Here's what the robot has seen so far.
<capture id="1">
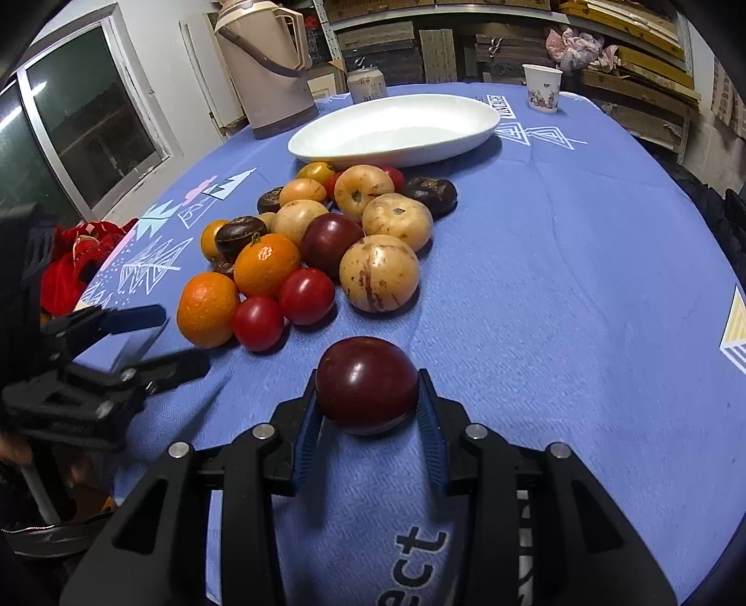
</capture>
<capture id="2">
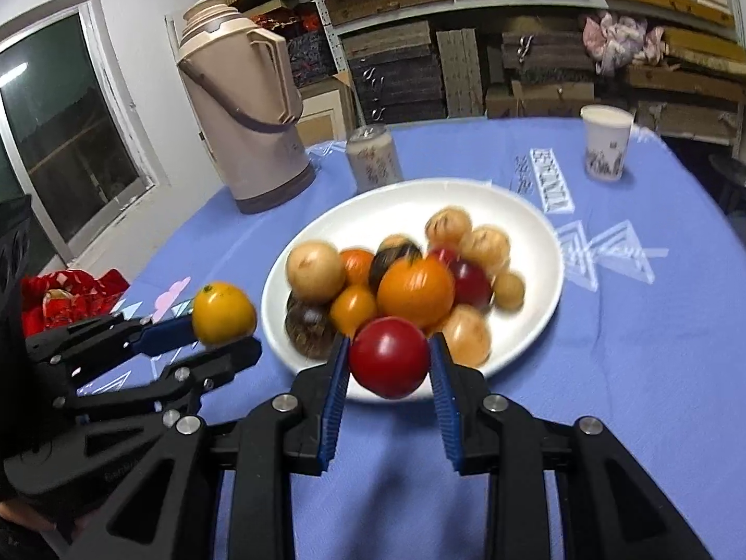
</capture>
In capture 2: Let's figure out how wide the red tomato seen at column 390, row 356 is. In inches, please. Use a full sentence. The width of the red tomato seen at column 390, row 356 is 1.1 in.
